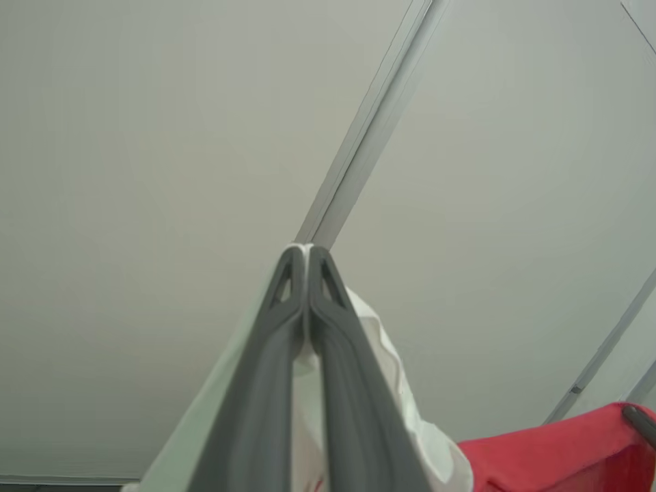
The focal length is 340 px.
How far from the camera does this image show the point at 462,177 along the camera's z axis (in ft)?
1.974

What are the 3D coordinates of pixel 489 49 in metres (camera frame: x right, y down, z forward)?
(0.257, -0.313, 0.526)

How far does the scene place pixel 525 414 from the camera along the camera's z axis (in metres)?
0.990

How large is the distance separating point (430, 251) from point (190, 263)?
0.423 m

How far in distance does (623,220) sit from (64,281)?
1.135 m

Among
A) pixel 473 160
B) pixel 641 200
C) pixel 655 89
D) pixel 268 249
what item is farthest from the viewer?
pixel 641 200

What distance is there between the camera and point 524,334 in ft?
2.756

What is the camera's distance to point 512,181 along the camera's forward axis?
0.644 meters

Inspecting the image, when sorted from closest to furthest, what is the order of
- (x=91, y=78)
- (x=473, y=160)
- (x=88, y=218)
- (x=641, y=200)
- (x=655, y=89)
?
(x=91, y=78), (x=88, y=218), (x=473, y=160), (x=655, y=89), (x=641, y=200)

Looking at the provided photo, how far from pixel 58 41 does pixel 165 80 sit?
0.114 metres

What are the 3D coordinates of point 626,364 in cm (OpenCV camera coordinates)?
(85.3, 34.0, 96.6)

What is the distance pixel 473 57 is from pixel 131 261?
1.959 feet

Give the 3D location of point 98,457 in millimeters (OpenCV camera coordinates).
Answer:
(-378, 350, 528)

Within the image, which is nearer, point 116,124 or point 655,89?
point 116,124

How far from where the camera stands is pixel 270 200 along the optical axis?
0.494 metres

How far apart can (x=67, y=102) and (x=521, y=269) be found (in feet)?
2.781

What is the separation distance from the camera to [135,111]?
388mm

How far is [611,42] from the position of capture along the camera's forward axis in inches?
23.89

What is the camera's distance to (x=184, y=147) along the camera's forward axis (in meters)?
0.423

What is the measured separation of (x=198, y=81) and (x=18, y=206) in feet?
0.869

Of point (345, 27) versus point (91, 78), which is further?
point (345, 27)

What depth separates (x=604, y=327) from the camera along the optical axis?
969 millimetres
